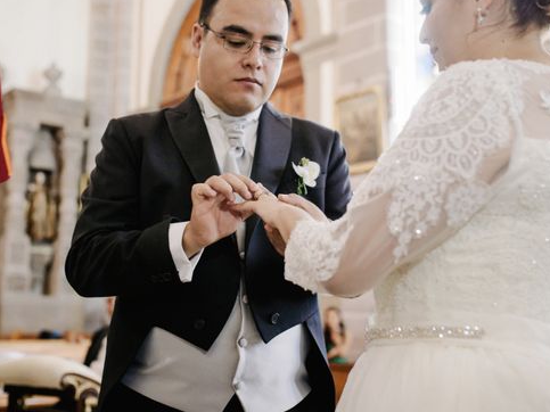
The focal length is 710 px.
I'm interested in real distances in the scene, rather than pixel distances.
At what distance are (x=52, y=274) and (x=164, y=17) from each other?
4.01 metres

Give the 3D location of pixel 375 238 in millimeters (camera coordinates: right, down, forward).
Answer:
(203, 66, 1450)

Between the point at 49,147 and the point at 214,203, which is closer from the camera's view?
the point at 214,203

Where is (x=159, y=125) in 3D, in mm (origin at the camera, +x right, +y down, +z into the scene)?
(-316, -220, 1943)

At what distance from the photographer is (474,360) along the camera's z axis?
148 centimetres

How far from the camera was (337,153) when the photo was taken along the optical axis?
2.09m

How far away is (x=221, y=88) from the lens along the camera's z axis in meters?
1.95

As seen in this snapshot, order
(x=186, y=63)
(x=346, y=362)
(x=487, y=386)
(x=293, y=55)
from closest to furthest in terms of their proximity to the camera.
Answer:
(x=487, y=386)
(x=346, y=362)
(x=293, y=55)
(x=186, y=63)

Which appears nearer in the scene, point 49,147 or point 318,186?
point 318,186

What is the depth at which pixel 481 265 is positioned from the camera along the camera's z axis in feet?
4.97

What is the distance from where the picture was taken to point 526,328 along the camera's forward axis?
4.95 ft

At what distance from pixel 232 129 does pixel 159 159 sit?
0.24 metres

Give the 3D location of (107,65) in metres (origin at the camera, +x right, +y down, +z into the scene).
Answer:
(-2.65, -2.23, 11.16)

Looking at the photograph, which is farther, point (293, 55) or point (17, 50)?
point (17, 50)

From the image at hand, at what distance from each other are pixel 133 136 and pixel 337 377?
327 centimetres

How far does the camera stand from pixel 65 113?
10638 mm

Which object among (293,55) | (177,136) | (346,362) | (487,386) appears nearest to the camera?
(487,386)

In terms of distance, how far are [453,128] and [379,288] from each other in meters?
0.44

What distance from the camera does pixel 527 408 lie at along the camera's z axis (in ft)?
4.60

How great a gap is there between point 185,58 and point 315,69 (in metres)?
3.18

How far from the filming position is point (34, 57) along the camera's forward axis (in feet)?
34.7

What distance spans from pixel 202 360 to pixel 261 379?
16cm

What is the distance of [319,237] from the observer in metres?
1.53
